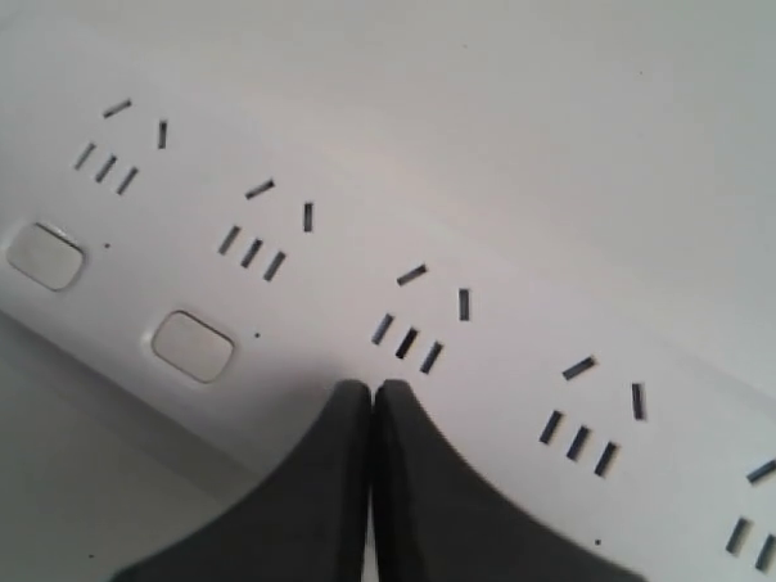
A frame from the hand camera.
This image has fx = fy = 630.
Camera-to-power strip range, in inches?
5 inches.

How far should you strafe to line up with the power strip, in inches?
Right by 2 inches.

